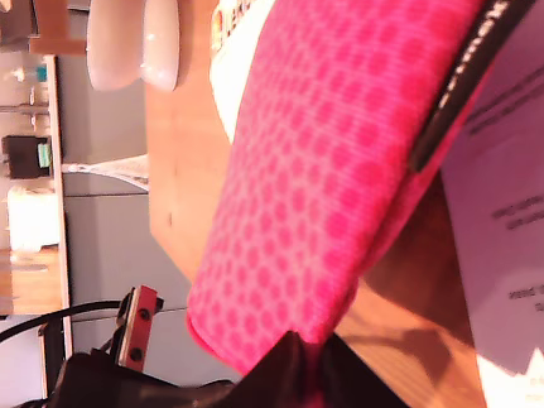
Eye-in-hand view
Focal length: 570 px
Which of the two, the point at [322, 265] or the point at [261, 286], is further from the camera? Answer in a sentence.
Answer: Ranking the point at [322, 265] and the point at [261, 286] by depth, the farther comes out as the point at [261, 286].
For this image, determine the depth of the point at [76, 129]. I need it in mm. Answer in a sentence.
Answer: The point at [76, 129] is at a depth of 2565 millimetres.
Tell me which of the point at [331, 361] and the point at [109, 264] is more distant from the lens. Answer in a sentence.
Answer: Comparing the point at [109, 264] and the point at [331, 361], the more distant object is the point at [109, 264].
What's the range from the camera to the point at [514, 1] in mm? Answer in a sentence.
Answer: The depth of the point at [514, 1] is 110 millimetres.
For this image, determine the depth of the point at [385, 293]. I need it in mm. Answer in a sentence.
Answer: The estimated depth of the point at [385, 293] from the camera is 245 millimetres.
